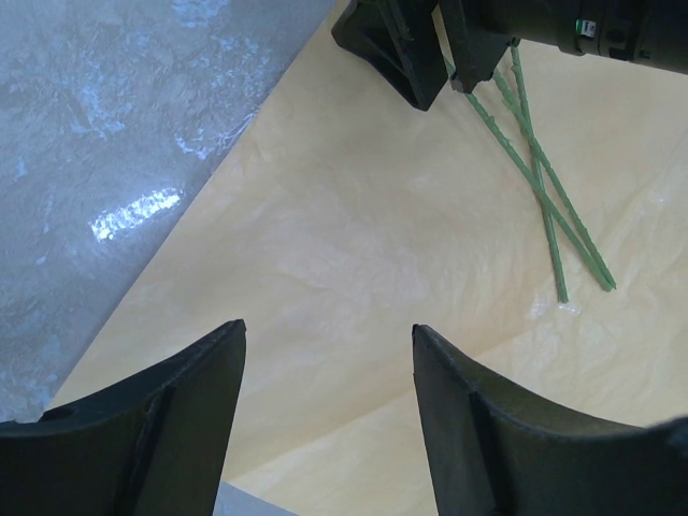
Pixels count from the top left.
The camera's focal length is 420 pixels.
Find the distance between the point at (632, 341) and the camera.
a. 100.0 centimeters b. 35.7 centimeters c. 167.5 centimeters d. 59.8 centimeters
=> b. 35.7 centimeters
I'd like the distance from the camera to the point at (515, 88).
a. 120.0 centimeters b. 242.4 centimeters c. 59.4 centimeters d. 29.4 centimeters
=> d. 29.4 centimeters
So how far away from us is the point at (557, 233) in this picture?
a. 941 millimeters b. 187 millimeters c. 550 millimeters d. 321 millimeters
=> d. 321 millimeters
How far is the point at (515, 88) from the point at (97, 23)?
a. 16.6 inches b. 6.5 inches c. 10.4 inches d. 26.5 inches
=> c. 10.4 inches
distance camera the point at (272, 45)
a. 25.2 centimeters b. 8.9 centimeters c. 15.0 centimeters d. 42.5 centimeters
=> a. 25.2 centimeters
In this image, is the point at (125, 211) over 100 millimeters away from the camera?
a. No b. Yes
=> b. Yes
